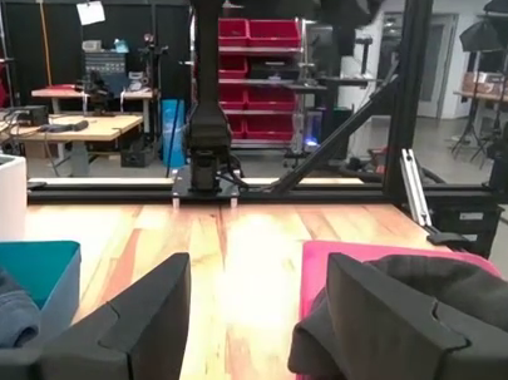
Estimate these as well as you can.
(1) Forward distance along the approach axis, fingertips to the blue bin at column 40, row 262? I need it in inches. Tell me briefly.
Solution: 11.7 in forward.
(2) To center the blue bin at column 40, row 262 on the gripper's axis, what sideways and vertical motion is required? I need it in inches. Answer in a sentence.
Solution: Shift 8.4 in to the left and 6.2 in down.
